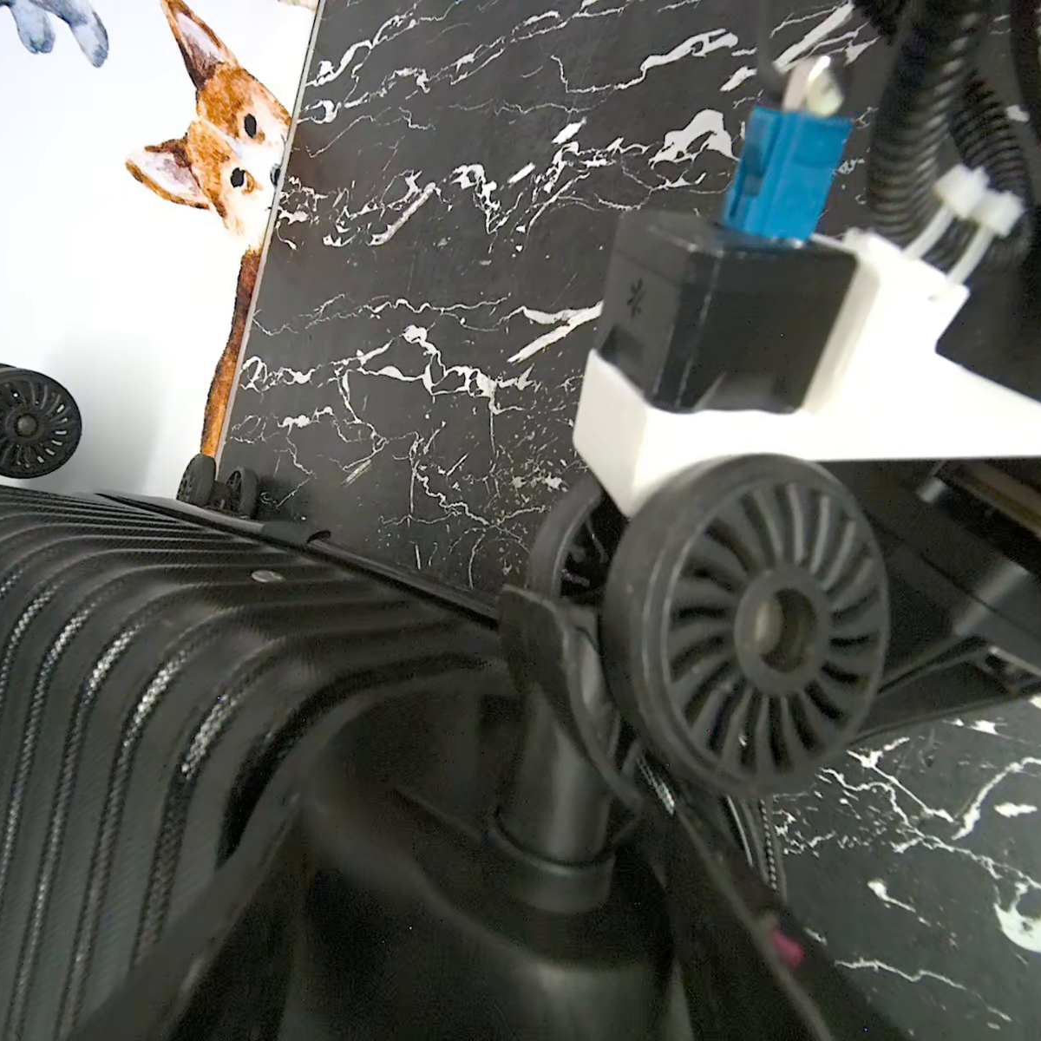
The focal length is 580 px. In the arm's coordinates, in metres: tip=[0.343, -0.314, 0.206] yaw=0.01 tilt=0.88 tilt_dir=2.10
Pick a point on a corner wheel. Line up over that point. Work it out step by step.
Corner wheel: at (756, 621)
Where the gripper would land: (721, 737)
Error right in the picture ≈ 0.043 m
Error up in the picture ≈ 0.032 m
Picture right, in the arm's axes = (cos(yaw), sin(yaw)) = (cos(0.01), sin(0.01)) = (1.000, 0.010)
Picture up, in the arm's axes = (-sin(yaw), cos(yaw)) = (-0.010, 1.000)
Move = error right × picture right + error up × picture up = 0.043 × (1.000, 0.010) + 0.032 × (-0.010, 1.000) = (0.043, 0.032) m
Goal = tip + move = (0.343, -0.314) + (0.043, 0.032) = (0.386, -0.282) m
Distance to move = √(0.043² + 0.032²) = 0.054 m
Lined up before the move (within 0.02 m)? 0.054 ≥ 0.02, so no
